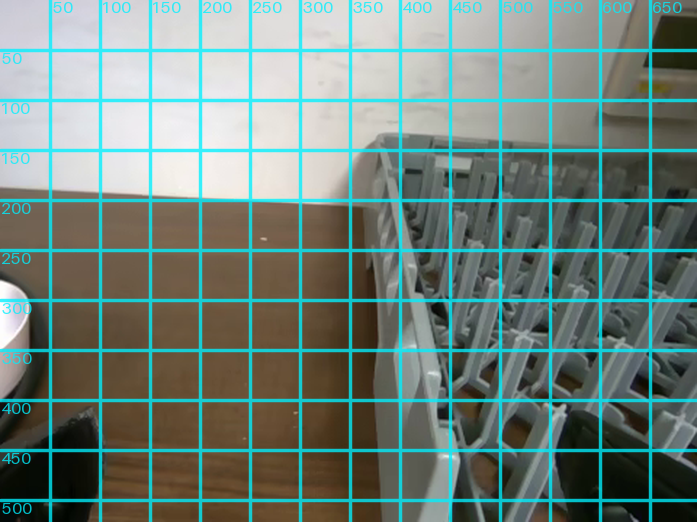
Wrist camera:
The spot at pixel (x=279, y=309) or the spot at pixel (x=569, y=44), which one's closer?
The spot at pixel (x=279, y=309).
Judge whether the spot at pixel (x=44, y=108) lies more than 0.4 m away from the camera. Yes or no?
Yes.
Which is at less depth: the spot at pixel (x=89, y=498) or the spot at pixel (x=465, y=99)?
The spot at pixel (x=89, y=498).
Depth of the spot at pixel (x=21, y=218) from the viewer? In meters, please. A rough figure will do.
0.52 m.
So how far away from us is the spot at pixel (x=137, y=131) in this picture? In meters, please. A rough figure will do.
0.56 m.
